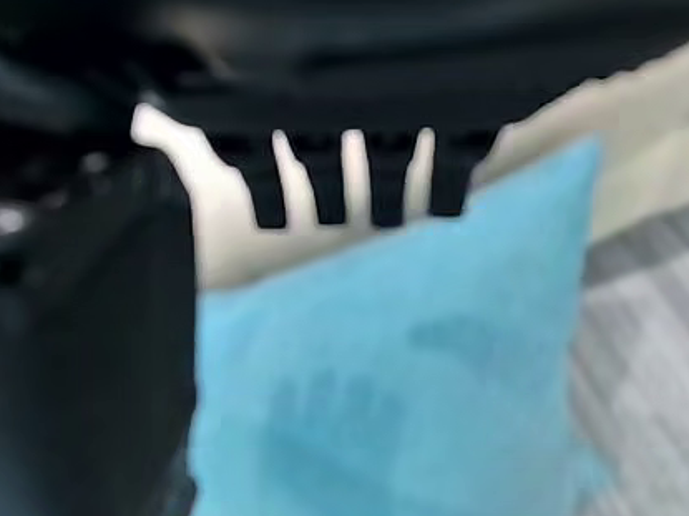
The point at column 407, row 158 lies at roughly 102 mm from the camera.
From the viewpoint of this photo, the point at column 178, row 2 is 50 mm away.
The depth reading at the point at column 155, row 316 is 77 mm.
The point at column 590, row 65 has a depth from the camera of 58 mm.
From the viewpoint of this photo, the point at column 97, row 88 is 61 mm away.
